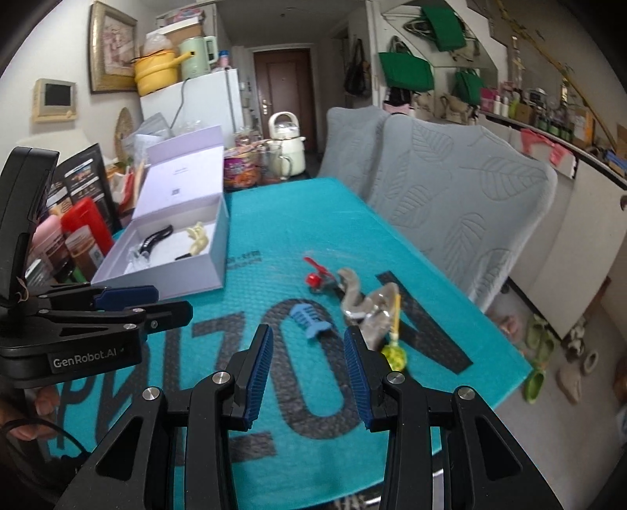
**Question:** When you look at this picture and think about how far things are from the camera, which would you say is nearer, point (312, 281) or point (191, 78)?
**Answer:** Point (312, 281)

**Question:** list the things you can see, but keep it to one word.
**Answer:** clutter

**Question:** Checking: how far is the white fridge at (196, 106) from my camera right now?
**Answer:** 87.4 cm

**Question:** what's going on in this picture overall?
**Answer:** black gripper jaws point at a teal-covered table with a few small objects and a pale box on it, in a cluttered home with chairs, shelves and a door in the background.

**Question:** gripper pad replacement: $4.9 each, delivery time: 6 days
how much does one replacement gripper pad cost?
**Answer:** one replacement pad costs $4.9.

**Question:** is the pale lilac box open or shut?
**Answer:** it's open, with its lid up.

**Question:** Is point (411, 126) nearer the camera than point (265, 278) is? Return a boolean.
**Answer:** False

